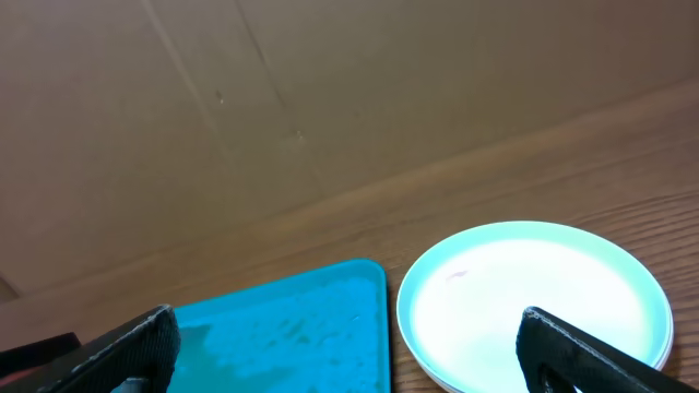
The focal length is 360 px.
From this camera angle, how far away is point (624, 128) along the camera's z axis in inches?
18.87

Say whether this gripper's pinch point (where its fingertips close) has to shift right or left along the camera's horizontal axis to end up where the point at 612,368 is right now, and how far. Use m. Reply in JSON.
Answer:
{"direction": "right", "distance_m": 0.048}

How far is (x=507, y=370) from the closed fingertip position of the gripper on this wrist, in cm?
21.1

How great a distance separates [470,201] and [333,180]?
0.262 m

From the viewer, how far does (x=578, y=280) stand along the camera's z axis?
11.44 inches

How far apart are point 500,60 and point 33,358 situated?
32.29 inches

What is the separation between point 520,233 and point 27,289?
43.21 inches

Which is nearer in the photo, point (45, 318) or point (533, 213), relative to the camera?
point (533, 213)

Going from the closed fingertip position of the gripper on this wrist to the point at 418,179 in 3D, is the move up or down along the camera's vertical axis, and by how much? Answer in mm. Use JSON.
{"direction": "up", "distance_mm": 60}

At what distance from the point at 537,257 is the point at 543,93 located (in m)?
0.339

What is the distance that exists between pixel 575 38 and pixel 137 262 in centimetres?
90.1

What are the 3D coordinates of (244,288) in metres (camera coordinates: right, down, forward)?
(-0.142, 0.131, 0.493)

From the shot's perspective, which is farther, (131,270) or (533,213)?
(131,270)

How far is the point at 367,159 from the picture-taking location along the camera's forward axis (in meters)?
0.627

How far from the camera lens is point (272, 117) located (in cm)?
61.0

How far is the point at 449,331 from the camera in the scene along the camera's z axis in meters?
0.295

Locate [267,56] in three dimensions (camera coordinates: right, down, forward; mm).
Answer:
(-127, -223, 566)

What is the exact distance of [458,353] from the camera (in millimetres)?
275

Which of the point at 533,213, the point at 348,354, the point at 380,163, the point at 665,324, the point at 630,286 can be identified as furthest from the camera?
the point at 380,163

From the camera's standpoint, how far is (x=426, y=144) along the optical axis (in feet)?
1.985

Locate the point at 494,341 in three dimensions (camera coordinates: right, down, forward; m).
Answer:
(0.114, 0.113, 0.273)

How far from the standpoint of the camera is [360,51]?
54.9cm

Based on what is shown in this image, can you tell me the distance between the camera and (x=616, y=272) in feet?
0.906

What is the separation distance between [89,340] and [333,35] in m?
0.599

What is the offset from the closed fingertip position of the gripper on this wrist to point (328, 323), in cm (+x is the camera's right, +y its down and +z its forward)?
(-1.9, 9.8, 27.0)

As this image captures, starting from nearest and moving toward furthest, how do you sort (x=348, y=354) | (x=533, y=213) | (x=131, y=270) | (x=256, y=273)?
(x=348, y=354) < (x=533, y=213) < (x=256, y=273) < (x=131, y=270)

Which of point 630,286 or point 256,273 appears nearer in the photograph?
point 630,286
